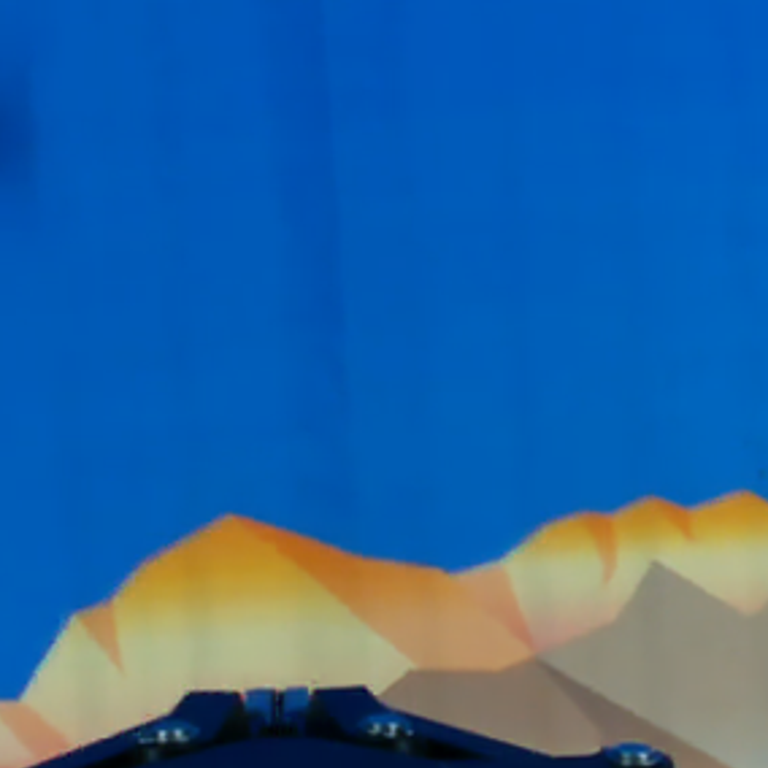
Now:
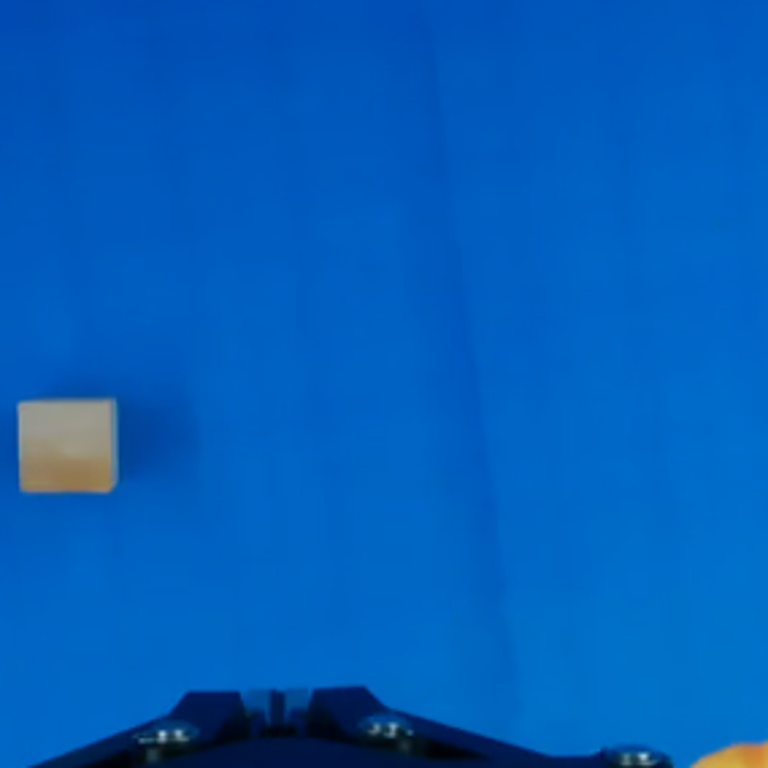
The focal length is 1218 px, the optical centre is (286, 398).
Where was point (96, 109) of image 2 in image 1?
out of view
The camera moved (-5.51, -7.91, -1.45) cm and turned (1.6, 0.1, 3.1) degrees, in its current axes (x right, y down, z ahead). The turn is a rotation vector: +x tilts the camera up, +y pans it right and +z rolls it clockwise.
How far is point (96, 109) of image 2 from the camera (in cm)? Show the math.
Match in image 1: out of view, so can't triangulate
Depth ≈ 43.3 cm
